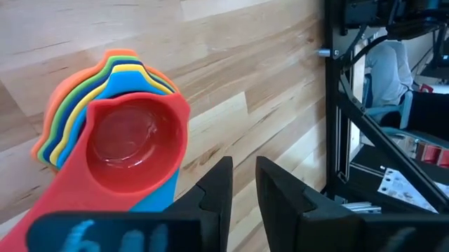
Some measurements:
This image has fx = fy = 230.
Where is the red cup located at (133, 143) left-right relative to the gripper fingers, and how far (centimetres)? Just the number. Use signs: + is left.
6.9
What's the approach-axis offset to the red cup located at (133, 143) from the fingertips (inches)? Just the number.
1.4
